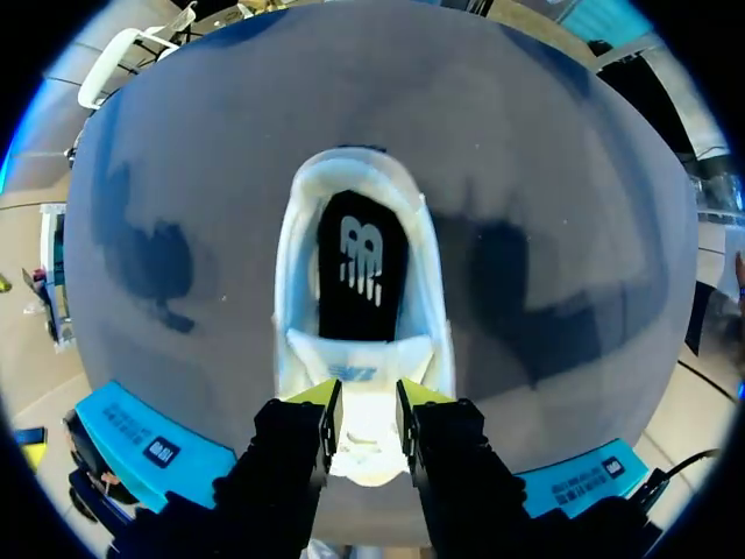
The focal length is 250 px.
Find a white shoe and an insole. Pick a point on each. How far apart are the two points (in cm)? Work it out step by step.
White shoe: at (361, 320), depth ≈ 16.9 cm
Insole: at (363, 247), depth ≈ 15.9 cm
Difference in the image plane ≈ 4.9 cm
Depth difference = 16.9 - 15.9 = 1.0 cm
Distance = √(difference in the image plane² + depth difference²) = √(4.9² + 1.0²) = 5.0 cm
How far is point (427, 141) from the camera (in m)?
0.183
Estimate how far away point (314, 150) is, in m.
0.190
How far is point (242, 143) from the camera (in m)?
0.191
